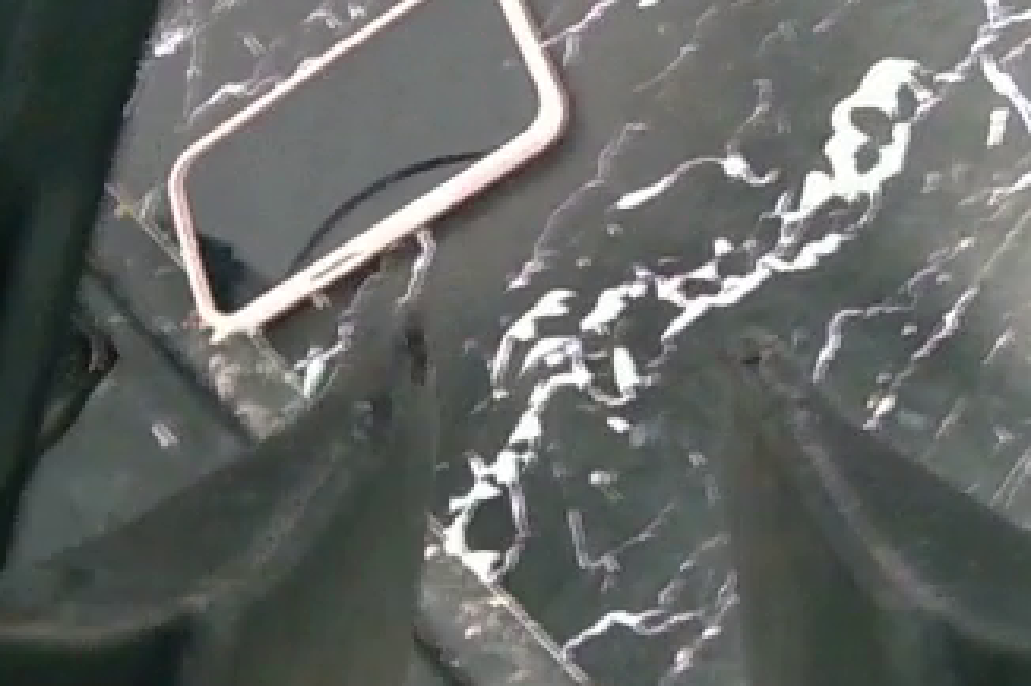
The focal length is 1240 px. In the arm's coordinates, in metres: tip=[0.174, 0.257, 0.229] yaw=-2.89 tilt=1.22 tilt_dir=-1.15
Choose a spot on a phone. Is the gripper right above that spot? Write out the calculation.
Phone: pixel (438, 102)
Going straight down, the gripper lands at: (928, 494)
Error right in the picture: about -0.155 m
Error up in the picture: about 0.137 m
Picture right, in the arm's axes = (cos(yaw), sin(yaw)) = (cos(-2.89), sin(-2.89)) = (-0.969, -0.249)
Picture up, in the arm's axes = (-sin(yaw), cos(yaw)) = (0.249, -0.969)
Move = error right * picture right + error up * picture up = -0.155 * (-0.969, -0.249) + 0.137 * (0.249, -0.969) = (0.184, -0.094) m
New position = tip + move = (0.174, 0.257) + (0.184, -0.094) = (0.358, 0.163) m
Distance to move = sqrt(0.184^2 + (-0.094)^2) = 0.207 m
Lined up (within 0.02 m)? 0.207 >= 0.02, so no
